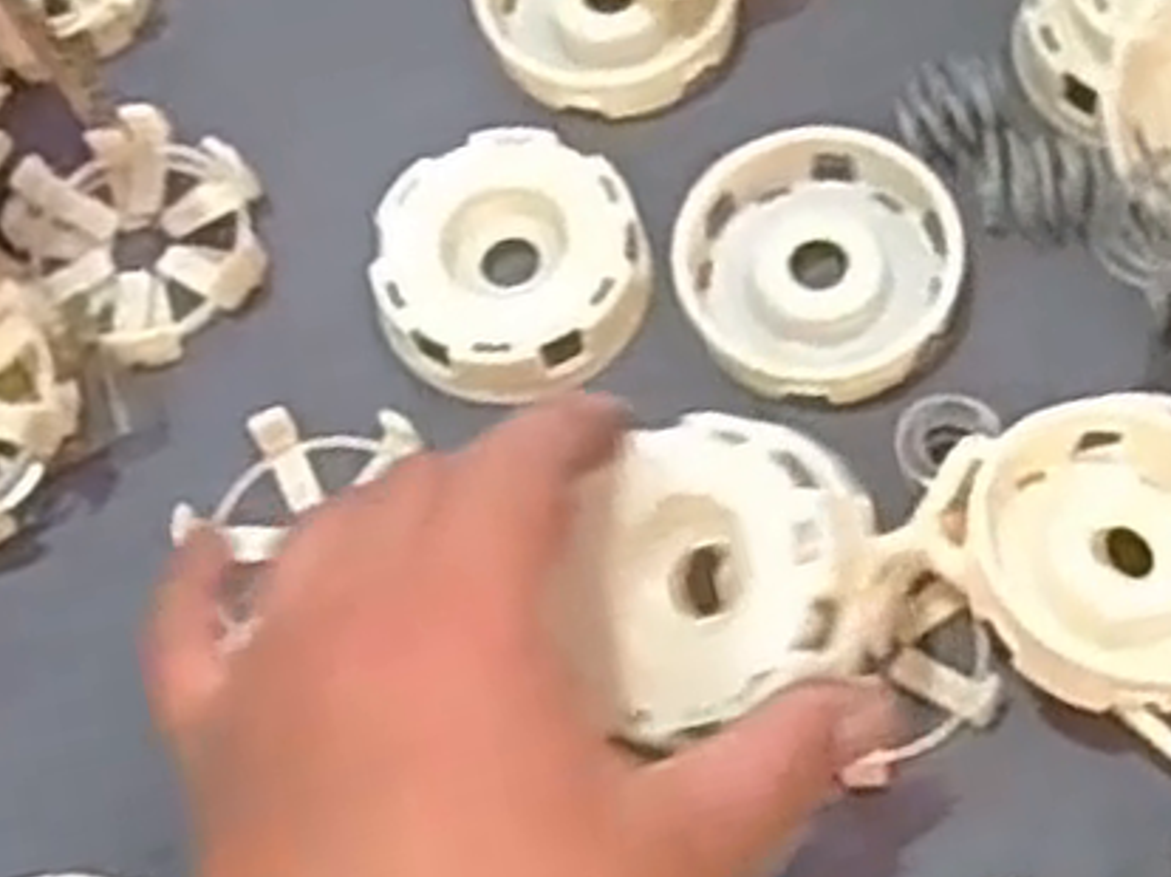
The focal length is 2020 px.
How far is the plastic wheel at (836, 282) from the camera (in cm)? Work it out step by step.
Opposite edges: (669, 265), (967, 265)
Actual size ~ 7.3 cm
Apparent size = 967 - 669 = 298 px
Depth = focal length * actual size / apparent size = 2020 * 7.3 / 298 = 49.5 cm
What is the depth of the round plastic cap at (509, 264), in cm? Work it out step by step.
Opposite edges: (366, 270), (653, 268)
Actual size ~ 7.0 cm
Apparent size = sqrt((653 - 366)**2 + (270 - 268)**2) = 287 px
Depth = focal length * actual size / apparent size = 2020 * 7.0 / 287 = 49.3 cm
